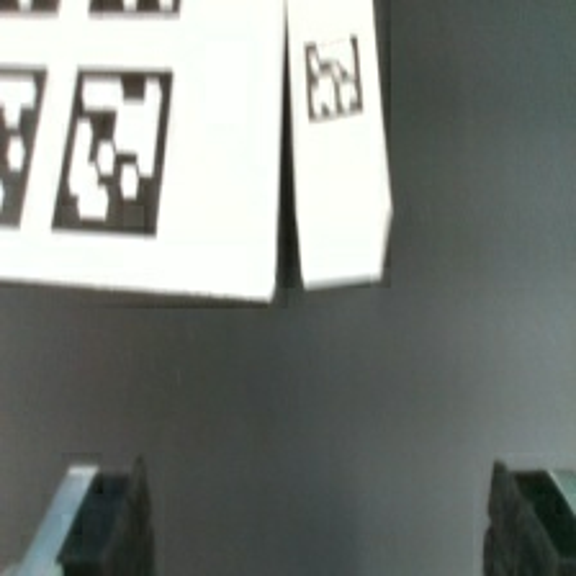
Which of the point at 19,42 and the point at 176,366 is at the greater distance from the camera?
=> the point at 19,42
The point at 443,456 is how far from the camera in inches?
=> 5.7 inches
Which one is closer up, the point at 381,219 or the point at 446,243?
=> the point at 381,219
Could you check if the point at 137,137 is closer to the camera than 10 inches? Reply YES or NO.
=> YES
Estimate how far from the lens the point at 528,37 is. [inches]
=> 7.0 inches
